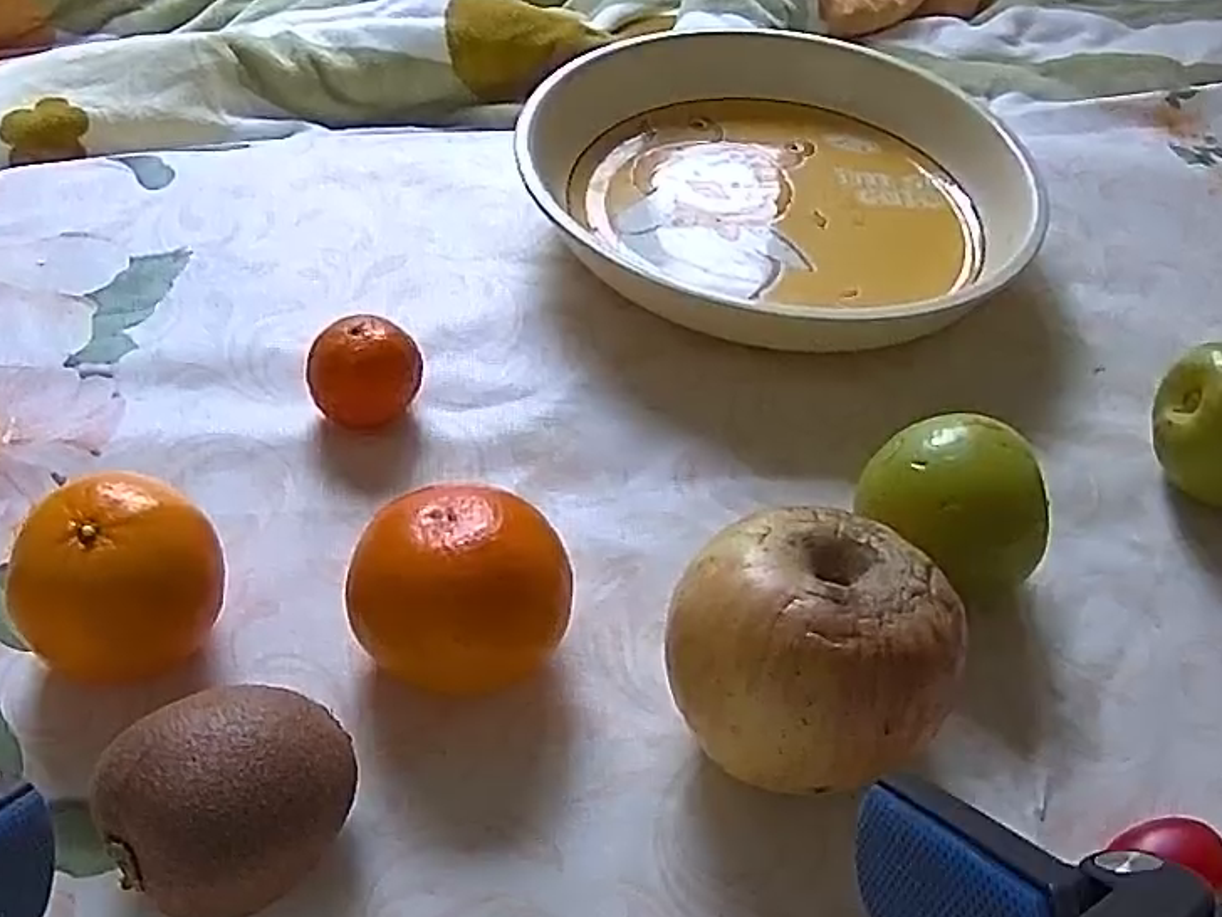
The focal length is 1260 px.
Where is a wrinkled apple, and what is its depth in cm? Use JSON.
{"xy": [818, 644], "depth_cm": 26.1}
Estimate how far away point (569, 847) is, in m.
0.29
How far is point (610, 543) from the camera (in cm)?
35.8
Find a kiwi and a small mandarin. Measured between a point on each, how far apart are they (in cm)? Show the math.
Kiwi: at (224, 800), depth: about 26.7 cm
Small mandarin: at (365, 370), depth: about 38.0 cm
Difference in the image plane: about 10.8 cm
Depth difference = 38.0 - 26.7 = 11.3 cm
Distance = sqrt(difference in the image plane^2 + depth difference^2) = sqrt(10.8^2 + 11.3^2) = 15.6 cm
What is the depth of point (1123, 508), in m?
0.36
